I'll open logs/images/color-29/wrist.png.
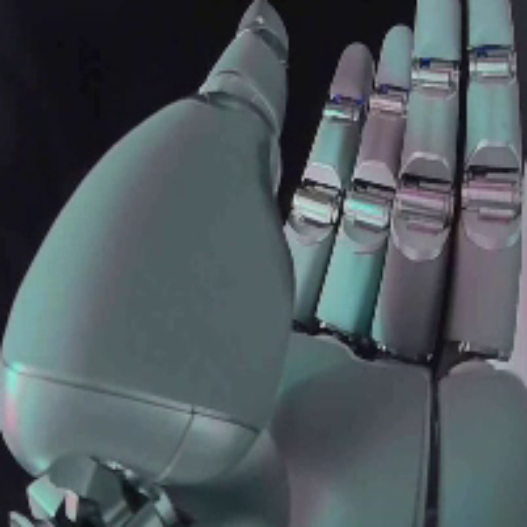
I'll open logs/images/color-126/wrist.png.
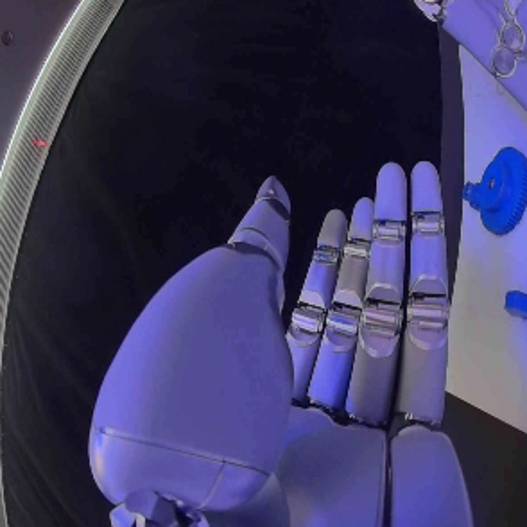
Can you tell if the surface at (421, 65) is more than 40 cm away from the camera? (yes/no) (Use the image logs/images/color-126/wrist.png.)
yes
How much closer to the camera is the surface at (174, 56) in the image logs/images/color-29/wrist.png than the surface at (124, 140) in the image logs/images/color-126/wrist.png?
18.8 cm
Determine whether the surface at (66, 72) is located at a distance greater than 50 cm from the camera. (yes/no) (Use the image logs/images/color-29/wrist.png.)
yes
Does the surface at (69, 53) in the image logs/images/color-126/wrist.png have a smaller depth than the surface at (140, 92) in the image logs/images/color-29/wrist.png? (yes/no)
no
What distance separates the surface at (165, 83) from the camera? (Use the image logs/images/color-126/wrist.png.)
87.2 cm
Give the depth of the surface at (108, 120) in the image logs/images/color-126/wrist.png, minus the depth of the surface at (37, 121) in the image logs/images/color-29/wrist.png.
18.6 cm
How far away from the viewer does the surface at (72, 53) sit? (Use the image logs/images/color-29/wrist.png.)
70.9 cm
